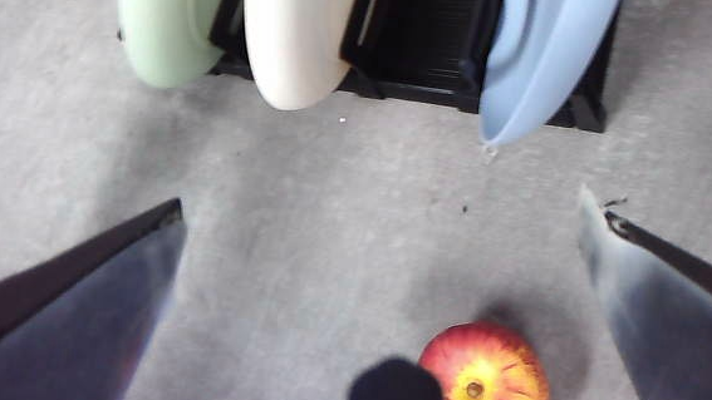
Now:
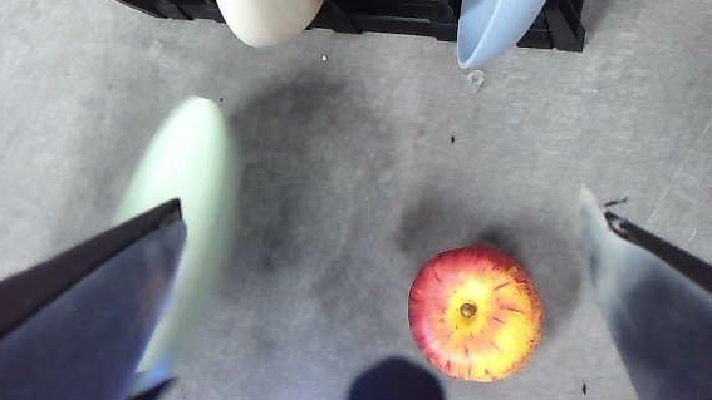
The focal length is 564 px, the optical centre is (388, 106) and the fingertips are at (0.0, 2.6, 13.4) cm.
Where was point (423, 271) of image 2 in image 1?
[431, 345]
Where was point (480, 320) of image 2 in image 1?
out of view
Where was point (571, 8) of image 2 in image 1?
[593, 88]
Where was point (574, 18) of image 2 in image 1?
[595, 98]
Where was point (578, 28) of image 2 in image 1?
[599, 109]
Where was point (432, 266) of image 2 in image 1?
[440, 341]
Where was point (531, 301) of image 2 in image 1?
[539, 383]
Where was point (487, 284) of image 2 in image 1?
[495, 364]
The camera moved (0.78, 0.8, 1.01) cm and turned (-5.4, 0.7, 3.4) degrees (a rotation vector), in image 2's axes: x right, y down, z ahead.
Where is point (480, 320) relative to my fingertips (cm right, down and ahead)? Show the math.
Match in image 1: out of view, so can't triangulate
Estimated depth ≈ 29.3 cm
Right of the camera = (x - centre x) × depth / focal length = (480 - 388) × 29.3 / 564 = 4.8 cm
Down from the camera = (y - centre y) × depth / focal length = (320 - 106) × 29.3 / 564 = 11.1 cm
From the fingertips = (right, down, depth) - fingertips = (4.8, 11.1, 29.3) - (0.0, 2.6, 13.4) = (4.8, 8.5, 15.9) cm
Between the fingers? no
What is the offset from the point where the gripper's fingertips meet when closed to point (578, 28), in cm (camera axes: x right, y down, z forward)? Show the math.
Match in image 1: (599, 109)
Lens distortion: small
Corrected for the turn = (599, 109) rotated by (5.4, -0.7, -3.4) degrees = (590, 43)
Parallax in y = 43 - 28 = 15 px
Pixels from centre = 43 - 106 = -63 px
Depth = (focal length × move down - pixels from centre × move ahead) / parallax = (564 × 0.8 - (-63) × 1.01) / 15 = (451.2 - (-63.63)) / 15 = 514.83 / 15 = 34.3 cm
Right of the camera = (x - centre x) × depth / focal length = (578 - 388) × 34.3 / 564 = 11.6 cm
Down from the camera = (y - centre y) × depth / focal length = (28 - 106) × 34.3 / 564 = -4.7 cm
From the fingertips = (right, down, depth) - fingertips = (11.6, -4.7, 34.3) - (0.0, 2.6, 13.4) = (11.6, -7.3, 20.9) cm
Between the fingers? no
